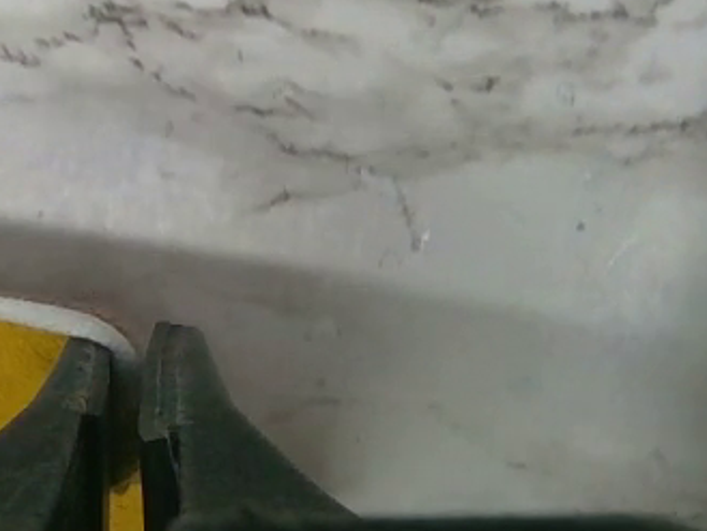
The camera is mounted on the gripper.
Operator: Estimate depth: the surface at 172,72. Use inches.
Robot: 8.3 in
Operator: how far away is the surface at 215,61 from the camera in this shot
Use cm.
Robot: 21.0 cm
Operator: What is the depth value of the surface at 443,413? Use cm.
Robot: 20.9 cm
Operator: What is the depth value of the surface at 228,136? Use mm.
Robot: 211 mm
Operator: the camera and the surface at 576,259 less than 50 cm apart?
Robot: yes
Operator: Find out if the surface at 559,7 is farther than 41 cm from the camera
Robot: no
